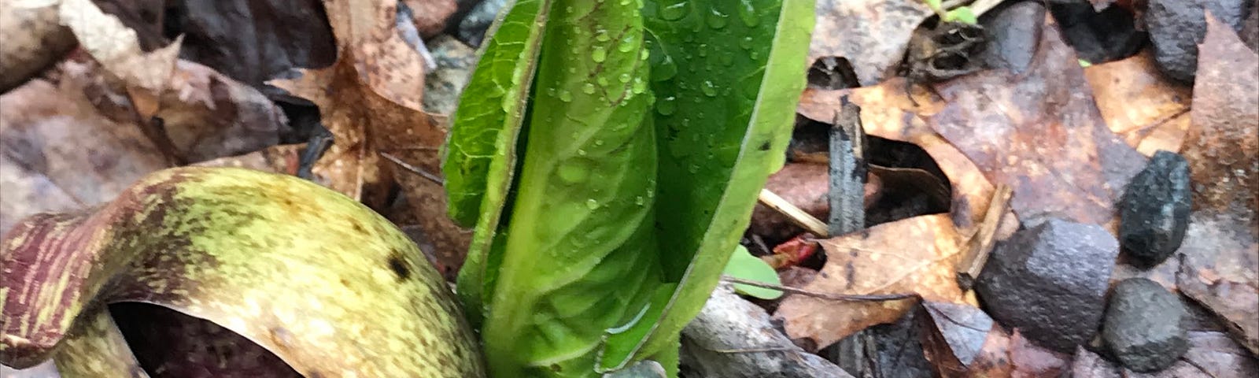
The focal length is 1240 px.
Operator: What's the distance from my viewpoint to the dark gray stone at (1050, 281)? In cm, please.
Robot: around 31.7 cm
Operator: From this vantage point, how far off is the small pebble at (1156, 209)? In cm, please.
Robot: around 33.7 cm
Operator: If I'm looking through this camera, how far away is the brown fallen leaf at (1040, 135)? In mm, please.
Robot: around 361 mm
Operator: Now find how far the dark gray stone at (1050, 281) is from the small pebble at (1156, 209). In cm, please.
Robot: around 4.5 cm
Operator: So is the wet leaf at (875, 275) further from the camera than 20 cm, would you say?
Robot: yes
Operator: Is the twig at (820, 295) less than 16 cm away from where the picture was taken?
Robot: no
